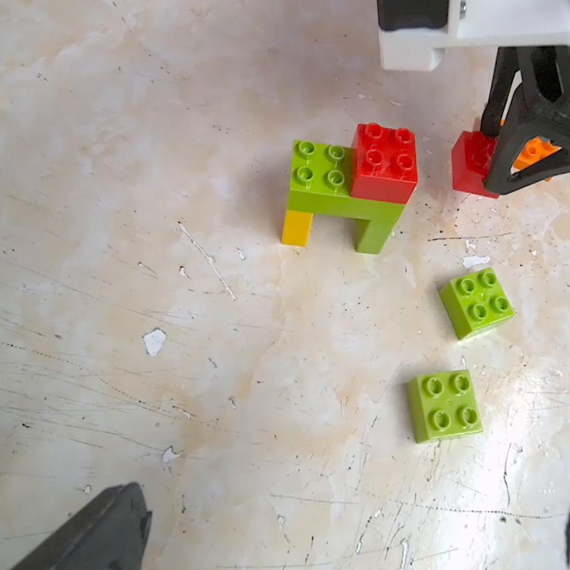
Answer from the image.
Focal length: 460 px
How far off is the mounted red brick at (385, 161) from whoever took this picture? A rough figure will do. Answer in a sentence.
In camera coordinates, the mounted red brick at (385, 161) has a depth of 24 cm.
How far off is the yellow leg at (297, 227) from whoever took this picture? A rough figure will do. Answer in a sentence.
In camera coordinates, the yellow leg at (297, 227) has a depth of 27 cm.
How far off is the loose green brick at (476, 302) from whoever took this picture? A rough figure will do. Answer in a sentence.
In camera coordinates, the loose green brick at (476, 302) has a depth of 28 cm.
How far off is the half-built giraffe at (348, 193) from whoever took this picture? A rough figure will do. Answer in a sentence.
In camera coordinates, the half-built giraffe at (348, 193) has a depth of 25 cm.
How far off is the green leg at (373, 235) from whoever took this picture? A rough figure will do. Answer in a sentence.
In camera coordinates, the green leg at (373, 235) has a depth of 28 cm.
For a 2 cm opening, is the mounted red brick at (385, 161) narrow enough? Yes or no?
No
